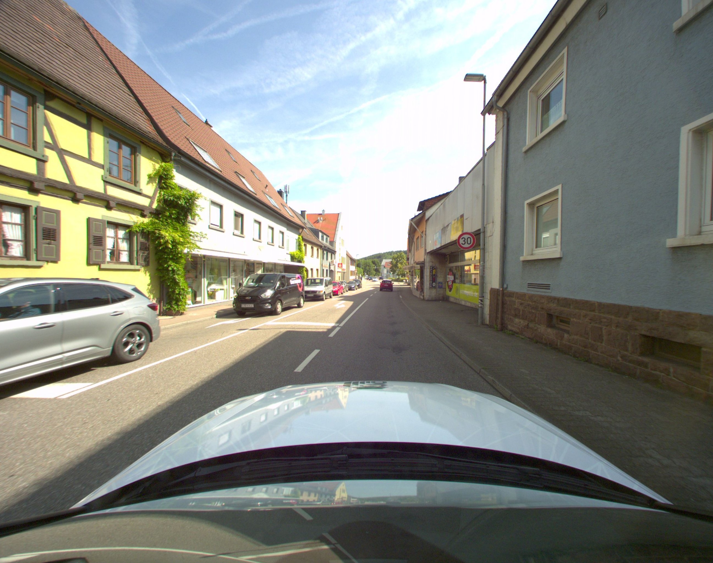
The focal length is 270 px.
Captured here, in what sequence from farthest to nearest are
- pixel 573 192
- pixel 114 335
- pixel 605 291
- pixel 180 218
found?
pixel 180 218, pixel 573 192, pixel 114 335, pixel 605 291

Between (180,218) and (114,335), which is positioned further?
(180,218)

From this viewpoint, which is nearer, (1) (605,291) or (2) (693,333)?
(2) (693,333)

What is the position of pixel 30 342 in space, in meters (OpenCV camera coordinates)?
(-4.46, 0.83, 3.59)

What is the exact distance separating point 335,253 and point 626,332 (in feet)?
143

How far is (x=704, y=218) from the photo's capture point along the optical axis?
3337 mm

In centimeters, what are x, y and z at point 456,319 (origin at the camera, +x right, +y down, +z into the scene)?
(363, 149, 1022)

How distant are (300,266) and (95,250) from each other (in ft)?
66.5

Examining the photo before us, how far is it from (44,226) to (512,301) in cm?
1272

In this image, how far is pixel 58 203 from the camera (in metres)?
7.36

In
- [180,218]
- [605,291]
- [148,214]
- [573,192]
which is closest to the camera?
[605,291]

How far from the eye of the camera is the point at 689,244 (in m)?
3.24

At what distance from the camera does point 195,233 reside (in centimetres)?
1127

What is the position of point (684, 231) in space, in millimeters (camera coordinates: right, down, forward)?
(4234, -620, 3498)

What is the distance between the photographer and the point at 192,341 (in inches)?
273

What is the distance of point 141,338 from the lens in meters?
5.39

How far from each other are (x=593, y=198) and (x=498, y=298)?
3.88 meters

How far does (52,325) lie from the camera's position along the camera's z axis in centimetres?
388

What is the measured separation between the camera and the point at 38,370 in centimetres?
376

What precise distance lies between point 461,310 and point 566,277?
765 cm

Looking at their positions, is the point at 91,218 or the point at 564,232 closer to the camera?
the point at 564,232

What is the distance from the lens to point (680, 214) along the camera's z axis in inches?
143

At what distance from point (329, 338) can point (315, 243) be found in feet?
86.7
